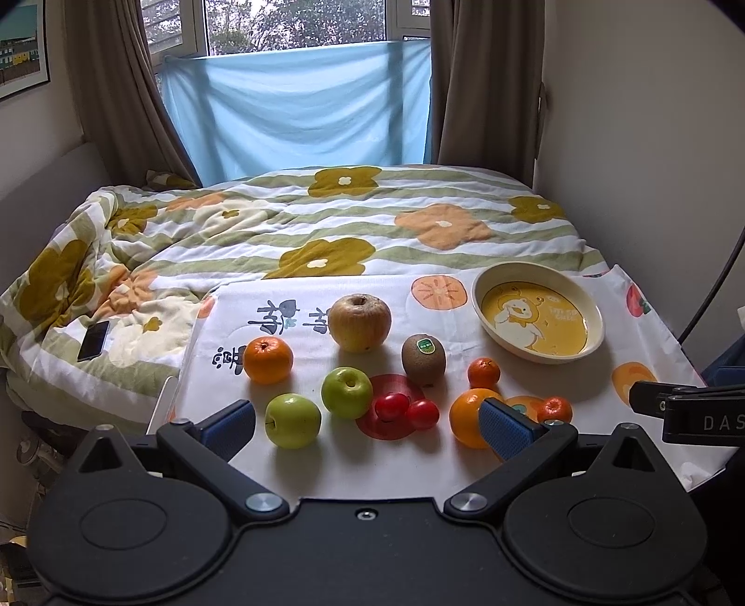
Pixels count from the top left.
Q1. In a photo editor, should I drag the phone left or right to bring it horizontally closer to the kiwi?
a. right
b. left
A1. a

Q2. If the phone slid steadily leftward across the picture while the kiwi stayed put, would their side-to-side gap shrink at first?
a. no
b. yes
A2. a

Q3. For which would a laser rangefinder at the camera measure a shorter light flight time: the kiwi or the phone?
a. the kiwi
b. the phone
A3. a

Q4. With two side-by-side cameras at this spot, which would have the smaller pixel offset between views: the kiwi or the phone?
a. the kiwi
b. the phone
A4. b

